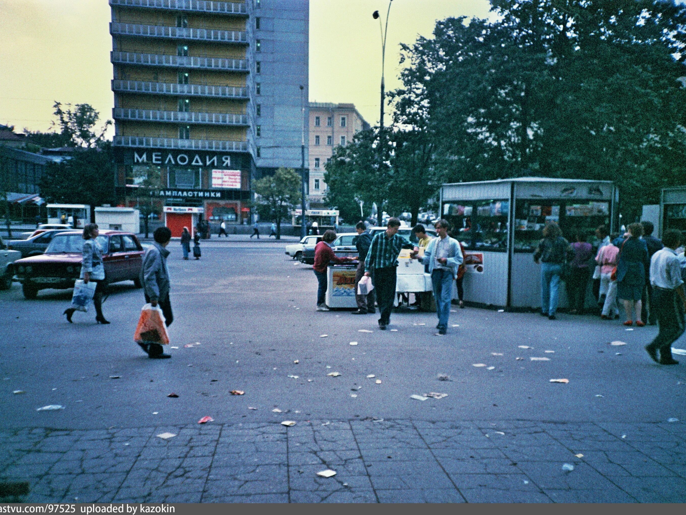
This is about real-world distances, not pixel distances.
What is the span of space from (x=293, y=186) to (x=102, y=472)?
190 feet

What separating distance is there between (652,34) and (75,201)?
55.9 metres

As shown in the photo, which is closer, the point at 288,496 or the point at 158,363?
the point at 288,496

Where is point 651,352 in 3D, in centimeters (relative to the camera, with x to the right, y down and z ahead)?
(388, 119, 746)

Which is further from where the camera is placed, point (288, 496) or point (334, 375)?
point (334, 375)

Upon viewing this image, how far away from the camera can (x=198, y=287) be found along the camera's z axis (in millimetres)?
17769

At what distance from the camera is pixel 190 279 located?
66.5 ft

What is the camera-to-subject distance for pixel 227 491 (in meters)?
3.74

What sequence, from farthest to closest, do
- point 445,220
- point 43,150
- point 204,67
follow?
point 43,150 > point 204,67 > point 445,220

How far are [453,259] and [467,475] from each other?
6.34 meters

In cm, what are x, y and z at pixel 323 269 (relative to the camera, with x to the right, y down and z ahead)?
(-41, 24, 1267)

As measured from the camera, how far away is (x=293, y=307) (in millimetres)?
13296

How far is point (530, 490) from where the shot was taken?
3.80 metres

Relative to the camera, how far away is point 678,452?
4.52 meters

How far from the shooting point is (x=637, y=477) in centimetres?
403

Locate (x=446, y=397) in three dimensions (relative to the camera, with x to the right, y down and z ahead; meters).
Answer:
(1.04, 1.40, 5.98)

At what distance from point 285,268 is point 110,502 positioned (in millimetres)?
22561

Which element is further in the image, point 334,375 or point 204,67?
point 204,67

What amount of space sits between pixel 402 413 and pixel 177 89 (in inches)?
2539

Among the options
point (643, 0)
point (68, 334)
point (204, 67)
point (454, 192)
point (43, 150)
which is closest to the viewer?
point (68, 334)

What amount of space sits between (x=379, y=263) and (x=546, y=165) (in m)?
10.7

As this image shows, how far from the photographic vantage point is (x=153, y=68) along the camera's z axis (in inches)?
2545

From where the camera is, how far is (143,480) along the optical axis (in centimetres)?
392
